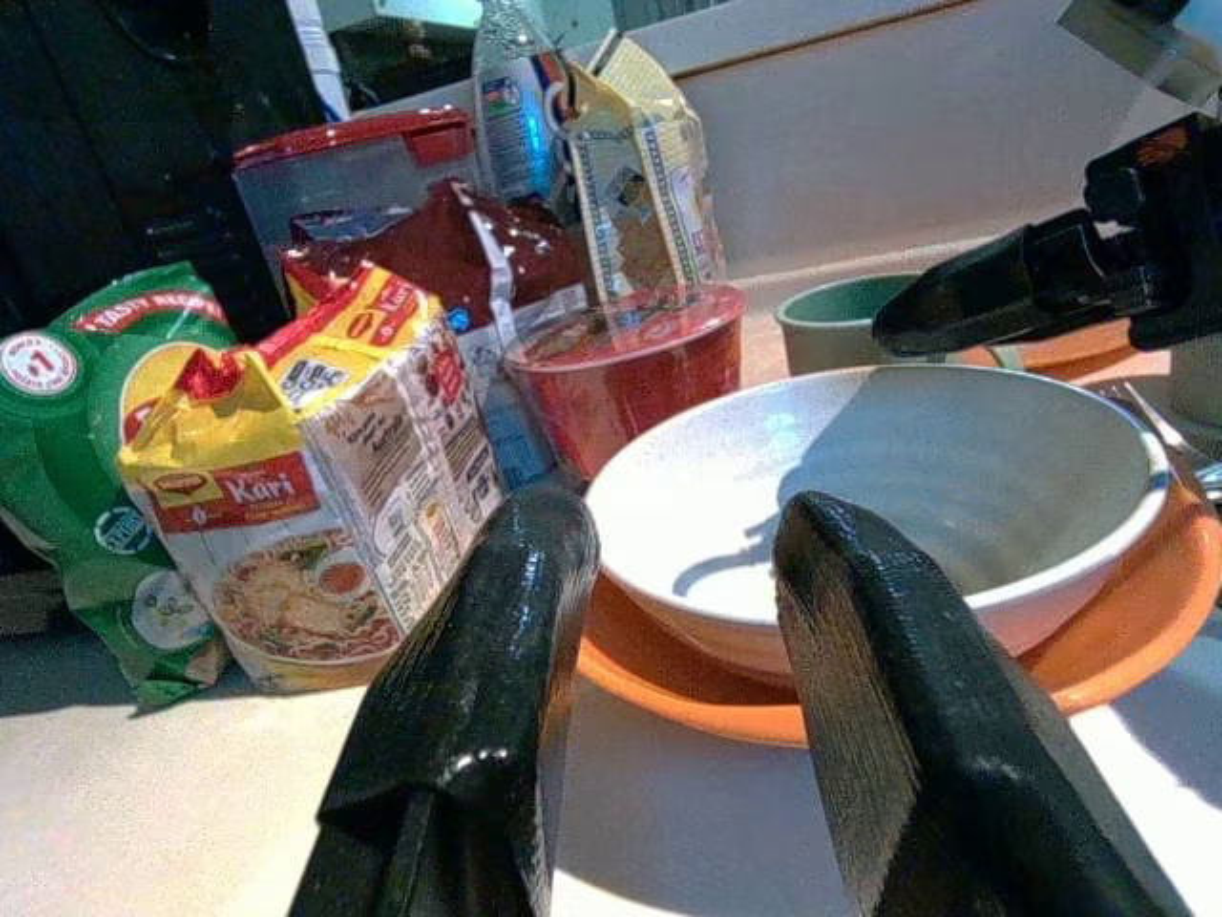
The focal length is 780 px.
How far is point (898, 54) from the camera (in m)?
0.549
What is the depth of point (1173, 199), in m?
0.195
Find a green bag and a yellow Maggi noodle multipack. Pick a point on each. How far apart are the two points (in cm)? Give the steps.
Green bag: pixel (75, 459), depth ≈ 29.5 cm
Yellow Maggi noodle multipack: pixel (306, 516), depth ≈ 28.2 cm
Offset across the image ≈ 9.6 cm
Depth offset = 29.5 − 28.2 = 1.3 cm
Straight-line distance = √(offset across the image² + depth offset²) = √(9.6² + 1.3²) = 9.7 cm
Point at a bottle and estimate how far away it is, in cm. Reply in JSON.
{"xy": [505, 96], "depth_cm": 53.0}
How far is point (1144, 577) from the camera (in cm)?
18.7
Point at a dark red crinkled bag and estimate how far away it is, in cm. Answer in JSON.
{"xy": [430, 239], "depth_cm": 42.0}
